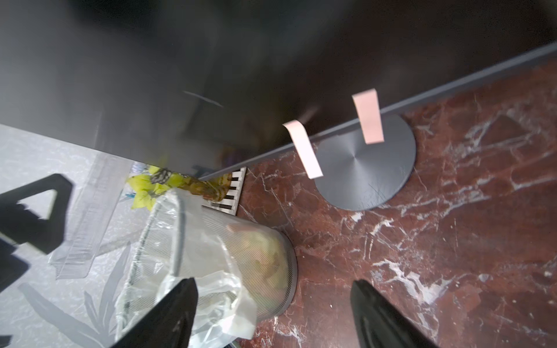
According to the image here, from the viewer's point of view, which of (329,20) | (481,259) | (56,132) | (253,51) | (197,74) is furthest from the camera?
(56,132)

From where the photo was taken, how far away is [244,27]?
132 millimetres

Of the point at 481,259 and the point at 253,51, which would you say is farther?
the point at 481,259

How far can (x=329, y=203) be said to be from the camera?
40.5cm

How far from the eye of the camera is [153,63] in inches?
6.48

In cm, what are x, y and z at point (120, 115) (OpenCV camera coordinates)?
(-18.6, -6.9, 23.9)

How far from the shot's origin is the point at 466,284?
24.4 cm

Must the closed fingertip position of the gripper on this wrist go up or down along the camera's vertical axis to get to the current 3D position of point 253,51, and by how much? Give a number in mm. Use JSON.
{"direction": "up", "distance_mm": 139}

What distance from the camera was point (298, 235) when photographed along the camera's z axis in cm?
45.5

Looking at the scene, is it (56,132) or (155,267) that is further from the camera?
(155,267)

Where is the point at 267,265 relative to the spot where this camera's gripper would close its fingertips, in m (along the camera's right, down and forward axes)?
(-0.010, 0.111, 0.281)

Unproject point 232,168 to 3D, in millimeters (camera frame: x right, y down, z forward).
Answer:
(-78, -13, 386)

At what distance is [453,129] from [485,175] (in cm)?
7.6

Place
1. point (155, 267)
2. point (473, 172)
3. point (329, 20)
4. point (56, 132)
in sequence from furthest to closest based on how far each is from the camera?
point (155, 267)
point (56, 132)
point (473, 172)
point (329, 20)

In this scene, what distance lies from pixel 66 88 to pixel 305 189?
0.42m

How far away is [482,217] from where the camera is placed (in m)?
0.25

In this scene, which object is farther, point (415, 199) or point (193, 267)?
point (415, 199)

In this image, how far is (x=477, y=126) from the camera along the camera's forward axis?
27.8 cm

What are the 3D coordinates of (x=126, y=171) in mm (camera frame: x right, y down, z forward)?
(-443, -12, 593)

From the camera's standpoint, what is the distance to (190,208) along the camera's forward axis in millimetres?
297

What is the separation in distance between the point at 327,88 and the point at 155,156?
0.32m

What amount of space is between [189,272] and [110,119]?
0.21 m

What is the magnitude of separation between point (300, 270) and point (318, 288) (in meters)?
0.06

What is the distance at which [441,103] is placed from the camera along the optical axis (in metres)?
0.32

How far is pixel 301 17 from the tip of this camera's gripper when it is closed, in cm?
14.8

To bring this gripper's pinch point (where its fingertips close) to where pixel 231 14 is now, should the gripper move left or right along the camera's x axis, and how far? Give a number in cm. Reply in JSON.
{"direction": "left", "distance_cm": 2.7}

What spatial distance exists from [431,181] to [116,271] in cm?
84.8
